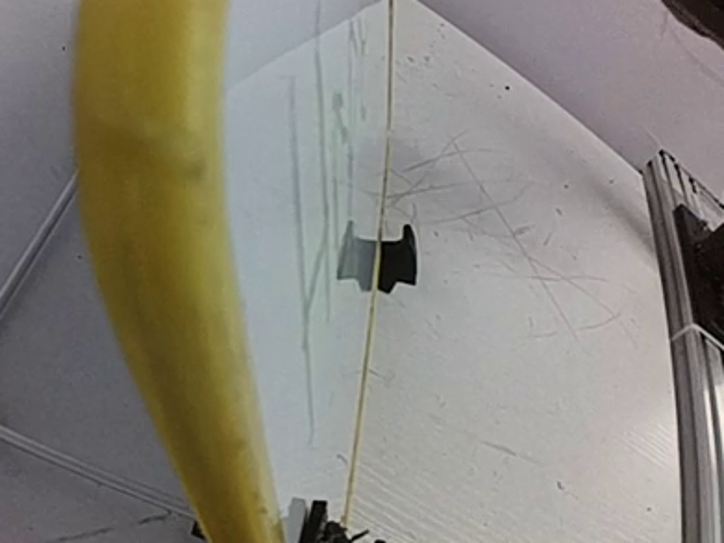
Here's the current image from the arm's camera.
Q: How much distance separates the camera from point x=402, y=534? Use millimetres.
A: Roughly 248 mm.
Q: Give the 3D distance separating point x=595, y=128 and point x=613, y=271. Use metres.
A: The distance is about 0.296 m.
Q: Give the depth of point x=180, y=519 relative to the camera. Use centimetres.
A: Roughly 20.4 cm from the viewpoint.
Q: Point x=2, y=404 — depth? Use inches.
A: Depth: 7.5 in.
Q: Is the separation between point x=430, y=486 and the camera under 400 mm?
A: yep
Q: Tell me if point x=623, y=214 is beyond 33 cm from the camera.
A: yep
